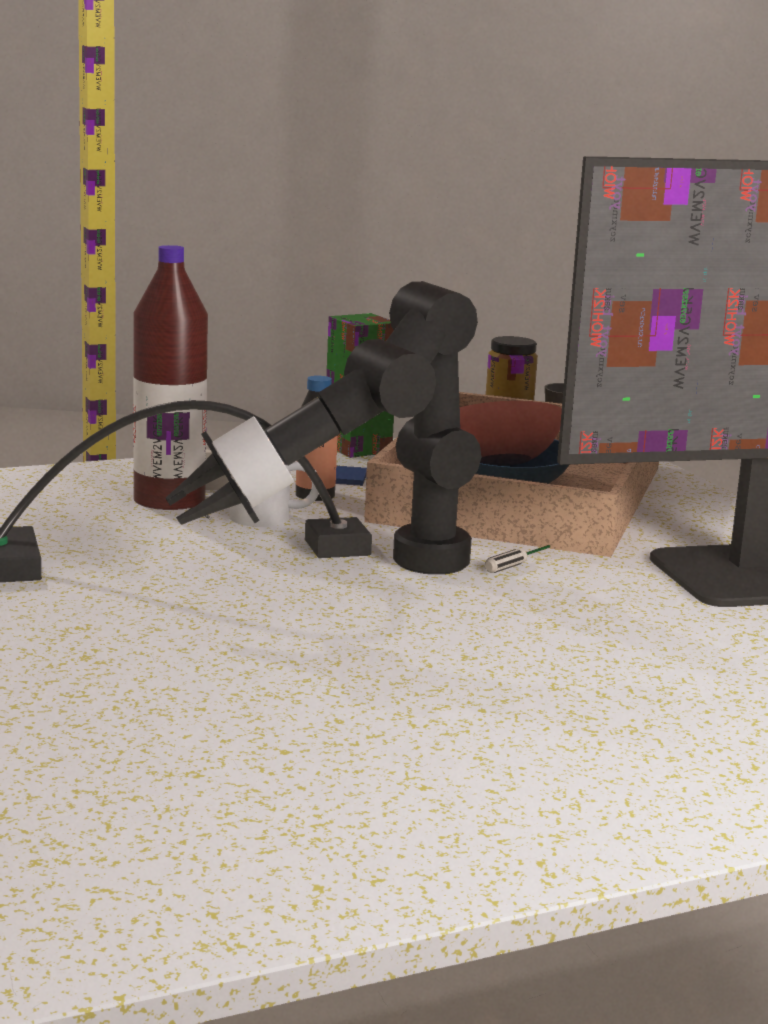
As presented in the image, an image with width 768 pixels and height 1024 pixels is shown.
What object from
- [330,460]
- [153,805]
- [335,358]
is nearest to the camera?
[153,805]

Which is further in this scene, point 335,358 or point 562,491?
point 335,358

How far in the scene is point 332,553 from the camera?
1.806m

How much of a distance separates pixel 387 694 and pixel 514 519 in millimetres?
467

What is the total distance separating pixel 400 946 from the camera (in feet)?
3.563

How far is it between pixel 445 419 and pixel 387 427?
0.488 metres

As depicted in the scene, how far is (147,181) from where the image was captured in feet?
15.813

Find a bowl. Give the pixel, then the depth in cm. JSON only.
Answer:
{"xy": [511, 429], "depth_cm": 200.8}

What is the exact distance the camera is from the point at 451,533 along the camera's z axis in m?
1.783

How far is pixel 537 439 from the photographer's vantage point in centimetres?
203.2

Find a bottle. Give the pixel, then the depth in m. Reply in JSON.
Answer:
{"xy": [169, 379], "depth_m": 1.894}

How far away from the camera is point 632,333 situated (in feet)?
5.501

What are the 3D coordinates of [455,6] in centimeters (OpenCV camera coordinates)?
(20.5, -144.9, 460.1)

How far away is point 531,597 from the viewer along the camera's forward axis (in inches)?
67.70

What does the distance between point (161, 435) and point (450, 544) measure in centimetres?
39.1

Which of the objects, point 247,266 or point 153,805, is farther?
point 247,266

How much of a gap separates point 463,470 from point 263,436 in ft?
0.859

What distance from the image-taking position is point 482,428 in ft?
6.598

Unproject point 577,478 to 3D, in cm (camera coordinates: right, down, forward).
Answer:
(25.9, -4.5, 214.5)
